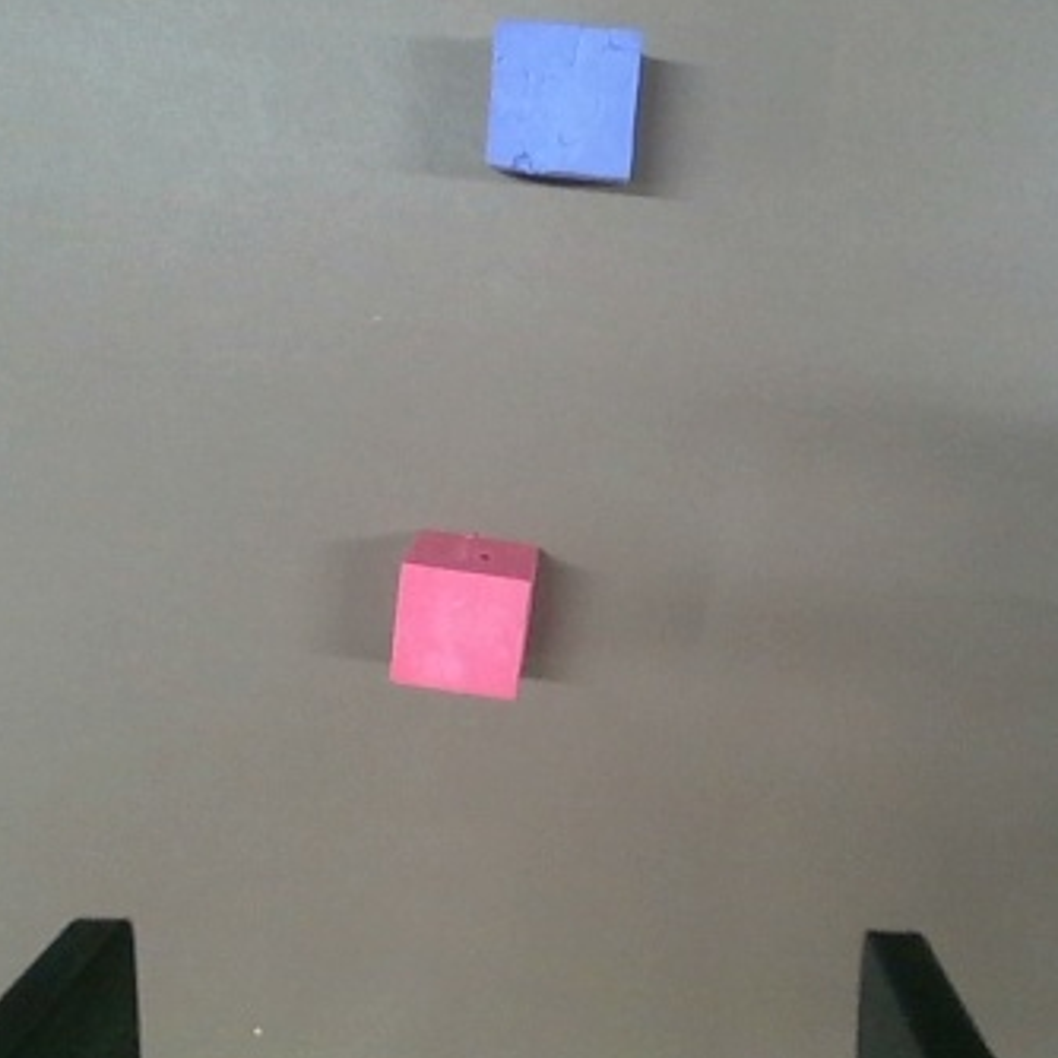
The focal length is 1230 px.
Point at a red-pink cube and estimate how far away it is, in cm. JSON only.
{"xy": [464, 619], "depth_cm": 56.8}
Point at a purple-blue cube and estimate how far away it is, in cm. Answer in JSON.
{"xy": [568, 102], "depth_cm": 51.1}
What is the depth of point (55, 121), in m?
0.573
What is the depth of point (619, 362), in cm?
59.4
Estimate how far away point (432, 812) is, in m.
0.654
